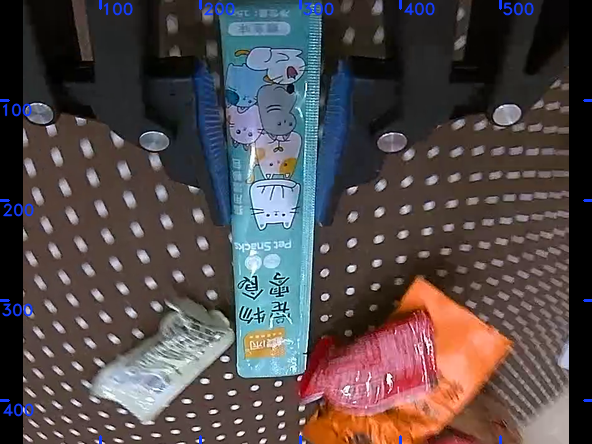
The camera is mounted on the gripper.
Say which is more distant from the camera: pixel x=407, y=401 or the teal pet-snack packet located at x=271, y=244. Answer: pixel x=407, y=401
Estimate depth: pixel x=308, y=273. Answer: 12.9 cm
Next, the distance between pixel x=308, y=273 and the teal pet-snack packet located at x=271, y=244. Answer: 1.7 cm
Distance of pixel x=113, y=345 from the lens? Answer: 14.1 cm
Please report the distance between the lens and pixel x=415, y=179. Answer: 14.8 cm
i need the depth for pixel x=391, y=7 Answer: 5.6 cm
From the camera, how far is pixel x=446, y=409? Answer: 14.3 cm
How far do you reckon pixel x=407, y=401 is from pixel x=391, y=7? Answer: 14.4 cm
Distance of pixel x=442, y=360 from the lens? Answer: 14.1 cm
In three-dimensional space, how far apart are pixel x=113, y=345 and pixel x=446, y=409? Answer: 14.6 cm
